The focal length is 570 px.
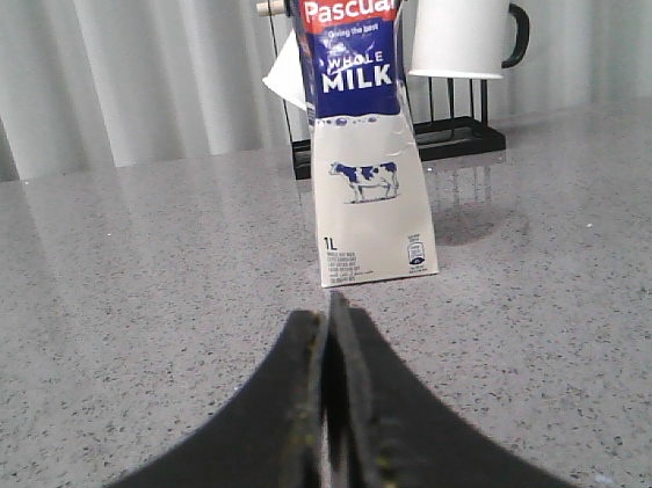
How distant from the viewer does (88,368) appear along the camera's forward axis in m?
0.316

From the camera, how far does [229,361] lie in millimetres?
304

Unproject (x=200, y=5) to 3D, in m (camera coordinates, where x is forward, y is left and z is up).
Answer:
(0.698, 0.157, 0.297)

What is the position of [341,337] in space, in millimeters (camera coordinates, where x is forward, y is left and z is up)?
(104, -3, -17)

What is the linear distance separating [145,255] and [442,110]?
0.471m

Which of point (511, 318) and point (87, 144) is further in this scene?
point (87, 144)

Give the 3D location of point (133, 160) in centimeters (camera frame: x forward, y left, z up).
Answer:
(77.8, 26.3, 11.5)

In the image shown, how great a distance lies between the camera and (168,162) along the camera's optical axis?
77.0 cm

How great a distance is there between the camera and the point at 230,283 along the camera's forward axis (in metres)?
0.392

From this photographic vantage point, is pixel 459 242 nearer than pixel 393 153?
No

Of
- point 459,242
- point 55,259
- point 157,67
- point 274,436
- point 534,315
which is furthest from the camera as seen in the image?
point 157,67

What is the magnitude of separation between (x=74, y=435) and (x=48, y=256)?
0.266 m

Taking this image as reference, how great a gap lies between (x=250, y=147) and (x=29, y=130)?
0.291 m

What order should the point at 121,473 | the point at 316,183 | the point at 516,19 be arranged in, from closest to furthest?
the point at 121,473 → the point at 316,183 → the point at 516,19

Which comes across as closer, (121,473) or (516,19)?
(121,473)

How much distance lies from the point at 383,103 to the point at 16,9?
61.6cm

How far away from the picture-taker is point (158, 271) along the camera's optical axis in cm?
42.8

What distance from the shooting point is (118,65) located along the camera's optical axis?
728 mm

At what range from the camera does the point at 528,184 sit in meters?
0.497

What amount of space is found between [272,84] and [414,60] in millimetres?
145

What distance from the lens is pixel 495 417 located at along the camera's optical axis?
239 millimetres

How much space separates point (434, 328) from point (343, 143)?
11.2cm

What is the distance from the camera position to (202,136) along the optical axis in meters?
0.780
